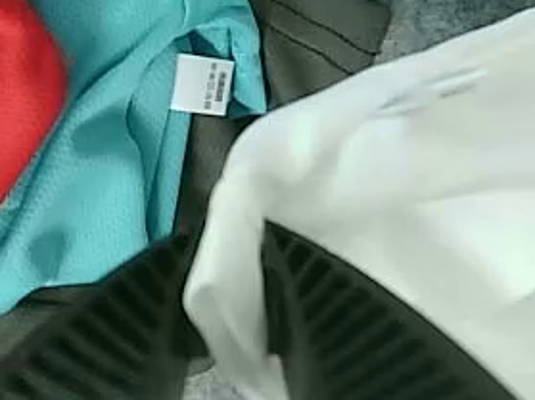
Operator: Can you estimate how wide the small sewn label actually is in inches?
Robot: 0.6 inches
